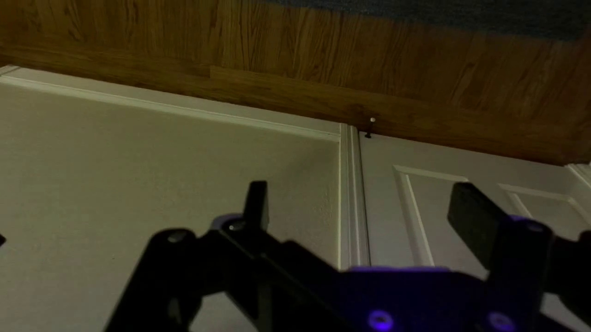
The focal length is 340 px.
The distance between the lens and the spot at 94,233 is 28 in.
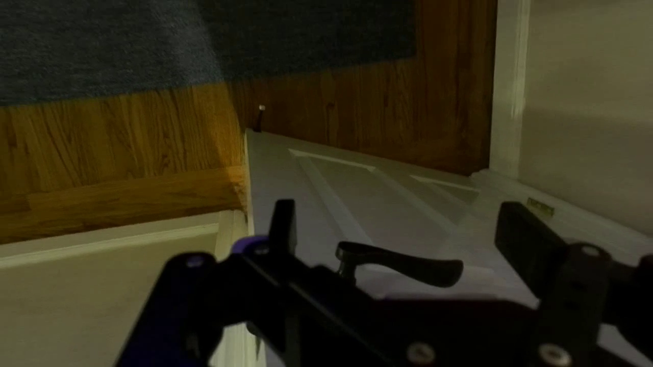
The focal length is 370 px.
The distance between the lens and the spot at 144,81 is 42 in.
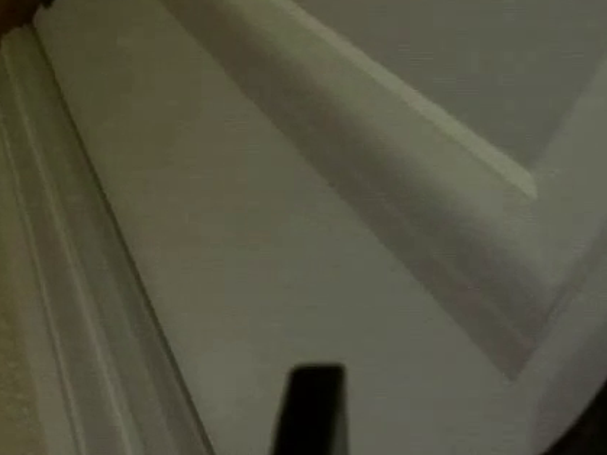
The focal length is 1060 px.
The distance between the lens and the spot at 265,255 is 17 in.
